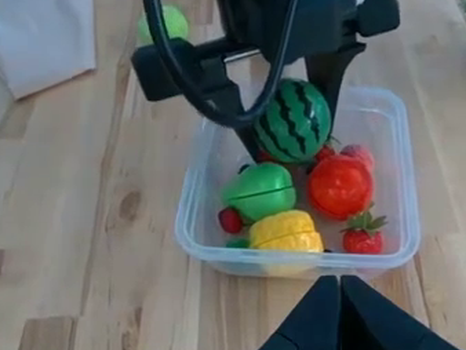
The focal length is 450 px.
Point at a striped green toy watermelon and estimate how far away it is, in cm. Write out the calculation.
Pixel: (292, 121)
Edges: (274, 161), (317, 89)
Size in the image = √((317 - 274)² + (161 - 89)²) = 84 px
Real size ≈ 6.3 cm
Depth = focal length × real size / size in the image = 450 × 6.3 / 84 = 33.8 cm
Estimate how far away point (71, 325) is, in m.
0.337
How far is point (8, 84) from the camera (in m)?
0.466
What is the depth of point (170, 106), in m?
0.464
